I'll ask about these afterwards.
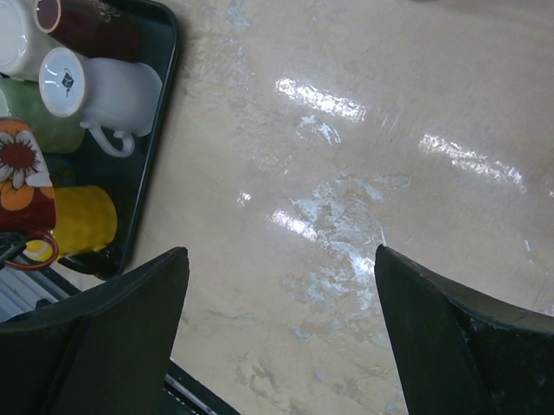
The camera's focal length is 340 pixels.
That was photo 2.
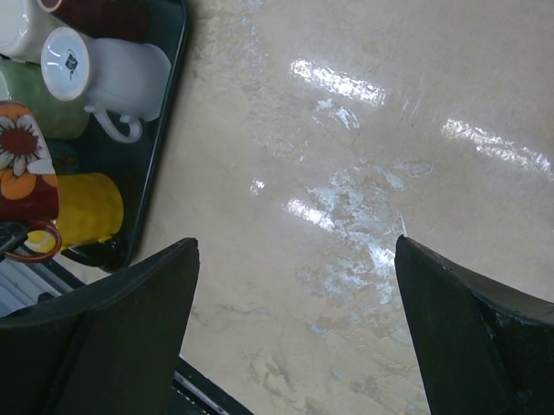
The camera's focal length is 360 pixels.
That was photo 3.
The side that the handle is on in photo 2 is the left.
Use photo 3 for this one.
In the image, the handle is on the left.
